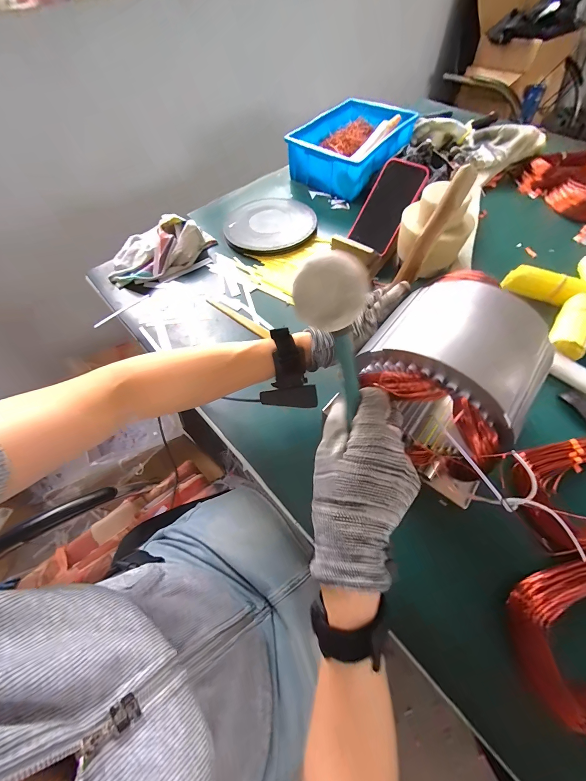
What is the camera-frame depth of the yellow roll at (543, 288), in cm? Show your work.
Opposite edges: (508, 273), (585, 292)
Actual span across the view ~ 13.1 cm
Span in pixels = sqrt((585 - 508)**2 + (292 - 273)**2) = 79 px
Focal length ~ 290 px
Distance from the camera = focal length * actual span / span in pixels = 290 * 13.1 / 79 = 48.1 cm
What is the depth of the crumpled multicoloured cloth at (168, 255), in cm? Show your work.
Opposite edges: (113, 283), (199, 227)
Actual span across the view ~ 20.0 cm
Span in pixels = sqrt((199 - 113)**2 + (283 - 227)**2) = 103 px
Distance from the camera = focal length * actual span / span in pixels = 290 * 20.0 / 103 = 56.3 cm
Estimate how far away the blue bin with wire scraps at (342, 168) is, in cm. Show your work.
Opposite edges: (284, 137), (411, 137)
Actual span across the view ~ 31.1 cm
Span in pixels = 411 - 284 = 127 px
Distance from the camera = focal length * actual span / span in pixels = 290 * 31.1 / 127 = 71.0 cm
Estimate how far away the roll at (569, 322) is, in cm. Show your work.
Opposite edges: (575, 294), (575, 361)
Actual span across the view ~ 10.0 cm
Span in pixels = 361 - 294 = 67 px
Distance from the camera = focal length * actual span / span in pixels = 290 * 10.0 / 67 = 43.3 cm
